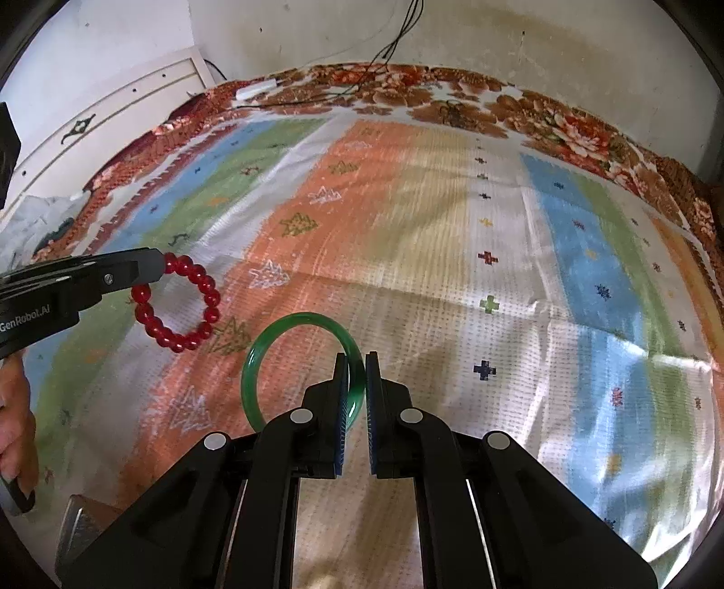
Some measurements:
Input: Depth reading at the point at <407, 498>?
(A) 279 mm
(B) 602 mm
(C) 130 mm
Output: C
Input: If I'm looking through this camera, how far away is the point at <389, 286>?
(A) 348 mm
(B) 225 mm
Output: B
Input: Tell me which of the point at <377, 306> and the point at <586, 198> sits nearer to the lens.
(A) the point at <586, 198>
(B) the point at <377, 306>
Output: B
Input: Can you estimate how far the point at <440, 251> is from the point at <407, 498>?
(A) 403 mm
(B) 203 mm
Output: B
Input: is the camera less than 600 mm away from the point at <337, 166>
(A) Yes
(B) No
Output: A
